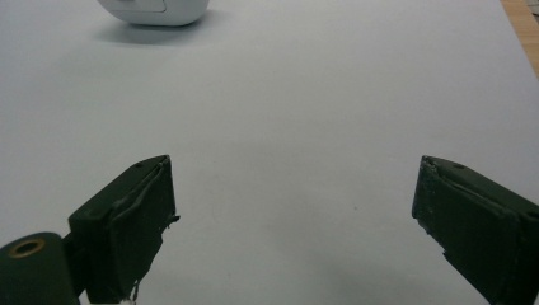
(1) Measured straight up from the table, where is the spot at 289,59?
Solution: 0.0 inches
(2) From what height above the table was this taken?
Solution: 5.6 inches
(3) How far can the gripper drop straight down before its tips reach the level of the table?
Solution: 2.0 inches
